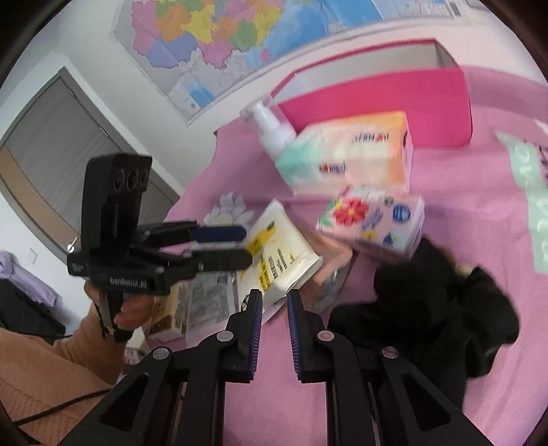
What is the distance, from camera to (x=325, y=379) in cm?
6.4

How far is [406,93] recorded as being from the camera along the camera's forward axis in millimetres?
134

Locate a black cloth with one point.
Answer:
[435, 292]

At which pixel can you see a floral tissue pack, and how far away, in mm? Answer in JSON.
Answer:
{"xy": [373, 223], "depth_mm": 134}

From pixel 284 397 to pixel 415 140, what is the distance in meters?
0.27

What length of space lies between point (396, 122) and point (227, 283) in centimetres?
22.2

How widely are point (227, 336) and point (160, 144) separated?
129.1 cm

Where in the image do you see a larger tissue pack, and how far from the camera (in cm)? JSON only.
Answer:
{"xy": [349, 151], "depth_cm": 15.3}

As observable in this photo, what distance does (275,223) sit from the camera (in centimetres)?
17.5

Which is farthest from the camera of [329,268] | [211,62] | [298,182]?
[211,62]

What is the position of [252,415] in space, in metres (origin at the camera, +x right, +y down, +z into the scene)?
(-0.016, 0.126, 0.113)

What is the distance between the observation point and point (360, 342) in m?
0.10

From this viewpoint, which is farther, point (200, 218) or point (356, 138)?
point (200, 218)

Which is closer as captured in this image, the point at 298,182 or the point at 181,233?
the point at 181,233

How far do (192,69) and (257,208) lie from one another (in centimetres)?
54.4

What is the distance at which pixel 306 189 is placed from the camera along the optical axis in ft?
0.70

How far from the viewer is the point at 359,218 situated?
14.3 cm

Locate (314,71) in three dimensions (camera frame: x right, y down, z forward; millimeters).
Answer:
(72, -310, 295)

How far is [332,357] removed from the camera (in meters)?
0.07

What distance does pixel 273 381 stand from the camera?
0.407ft
